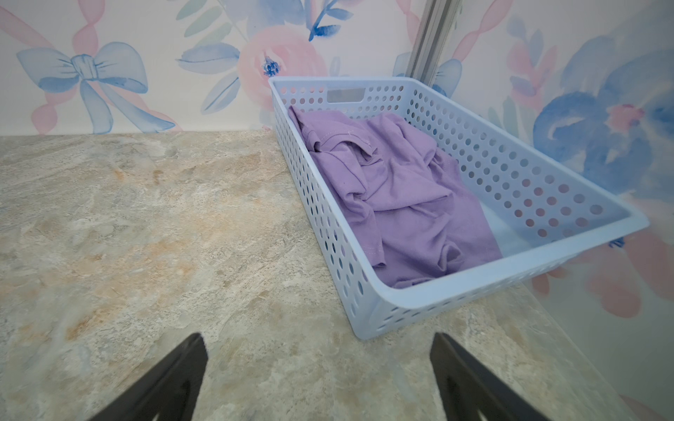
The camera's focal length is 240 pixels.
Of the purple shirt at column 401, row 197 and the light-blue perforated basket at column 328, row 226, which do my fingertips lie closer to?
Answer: The light-blue perforated basket
